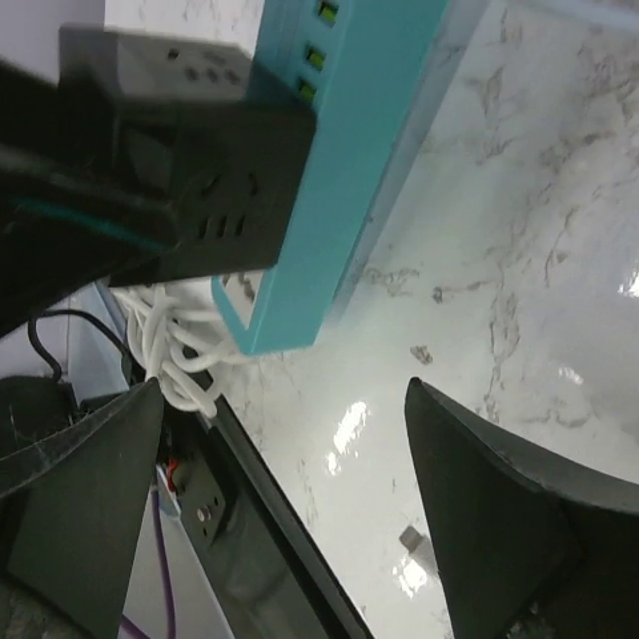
Question: Suppose the right side of the image were blacked out. Would the black cube socket be hidden?
Answer: no

Question: If my eyes are on the black cube socket and I'm where the camera is, should I glance left or right to spot the teal power strip?
Answer: right

